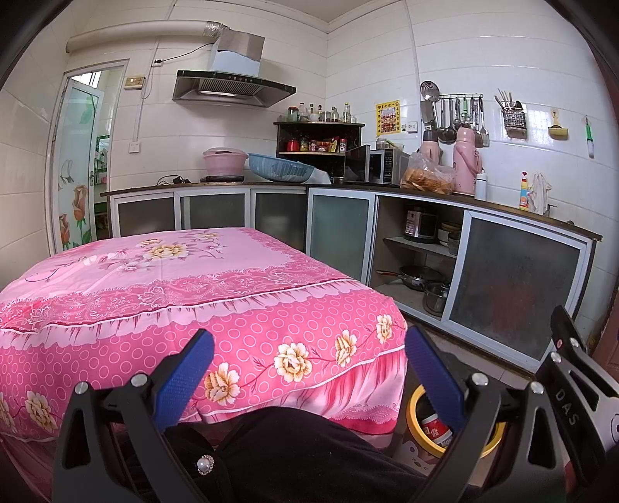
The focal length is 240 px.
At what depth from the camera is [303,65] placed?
188.9 centimetres

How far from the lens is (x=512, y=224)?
0.666 m

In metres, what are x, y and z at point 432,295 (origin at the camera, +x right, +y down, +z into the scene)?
(0.646, 0.171, 1.126)

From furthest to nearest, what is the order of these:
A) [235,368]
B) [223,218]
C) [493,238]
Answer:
[223,218] → [493,238] → [235,368]

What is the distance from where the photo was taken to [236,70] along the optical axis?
1.291 m

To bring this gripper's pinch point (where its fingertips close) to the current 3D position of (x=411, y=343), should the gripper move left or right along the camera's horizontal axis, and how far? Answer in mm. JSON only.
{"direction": "right", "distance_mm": 48}

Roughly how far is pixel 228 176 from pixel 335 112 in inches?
48.33

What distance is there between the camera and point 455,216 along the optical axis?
4.003 feet

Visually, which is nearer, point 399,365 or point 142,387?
point 142,387

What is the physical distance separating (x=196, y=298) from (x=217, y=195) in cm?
120.7

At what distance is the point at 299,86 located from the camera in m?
1.957

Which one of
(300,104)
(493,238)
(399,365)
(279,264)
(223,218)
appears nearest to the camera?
(399,365)

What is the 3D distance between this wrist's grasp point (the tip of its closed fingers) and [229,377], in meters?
0.153

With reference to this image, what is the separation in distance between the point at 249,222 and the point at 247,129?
988mm

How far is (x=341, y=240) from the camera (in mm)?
1510

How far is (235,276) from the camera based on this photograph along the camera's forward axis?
16.91 inches

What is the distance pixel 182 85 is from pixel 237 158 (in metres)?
0.751

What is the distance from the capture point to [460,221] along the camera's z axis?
1192mm

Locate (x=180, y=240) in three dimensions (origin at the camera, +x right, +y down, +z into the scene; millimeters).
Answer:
(-402, -70, 665)

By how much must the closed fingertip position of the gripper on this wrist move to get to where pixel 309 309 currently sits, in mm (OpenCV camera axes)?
(0, 30, 202)

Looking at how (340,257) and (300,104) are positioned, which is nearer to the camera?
(340,257)

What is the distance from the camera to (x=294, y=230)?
5.883 ft

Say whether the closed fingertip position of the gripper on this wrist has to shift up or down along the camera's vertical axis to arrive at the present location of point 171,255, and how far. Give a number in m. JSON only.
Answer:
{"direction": "up", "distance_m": 0.053}

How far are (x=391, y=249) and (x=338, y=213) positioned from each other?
1.327 ft

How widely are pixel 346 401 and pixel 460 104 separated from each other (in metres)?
1.787

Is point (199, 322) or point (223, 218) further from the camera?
point (223, 218)

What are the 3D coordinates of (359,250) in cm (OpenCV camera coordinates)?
(29.6, -7.3, 139.4)
